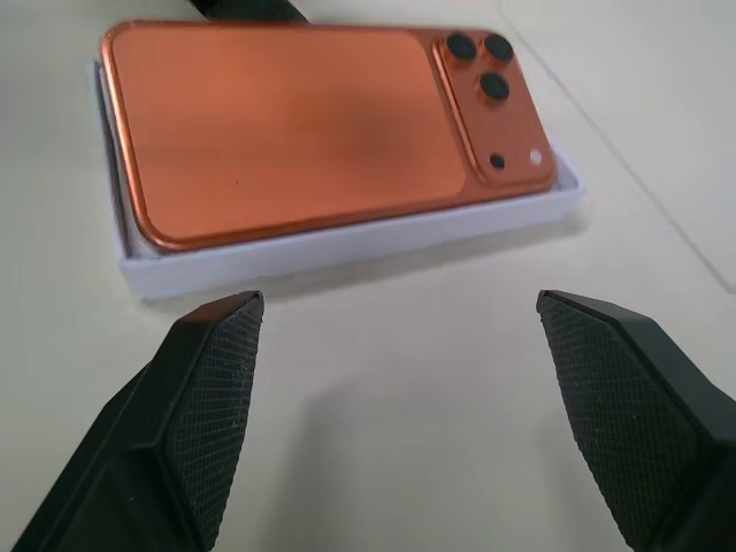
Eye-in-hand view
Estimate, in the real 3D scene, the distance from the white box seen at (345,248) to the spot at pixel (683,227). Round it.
18 centimetres
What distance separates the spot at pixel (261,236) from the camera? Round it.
Roughly 14 centimetres from the viewpoint.
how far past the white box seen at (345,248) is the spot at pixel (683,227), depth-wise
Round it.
Depth difference is 6 centimetres.
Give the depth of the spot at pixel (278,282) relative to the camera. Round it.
Its depth is about 16 centimetres.
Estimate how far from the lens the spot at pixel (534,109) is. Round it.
The depth is 20 centimetres.
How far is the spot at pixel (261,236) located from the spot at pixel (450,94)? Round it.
approx 10 centimetres
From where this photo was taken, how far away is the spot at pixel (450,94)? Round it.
Close to 19 centimetres.
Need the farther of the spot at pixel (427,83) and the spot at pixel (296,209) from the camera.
That would be the spot at pixel (427,83).
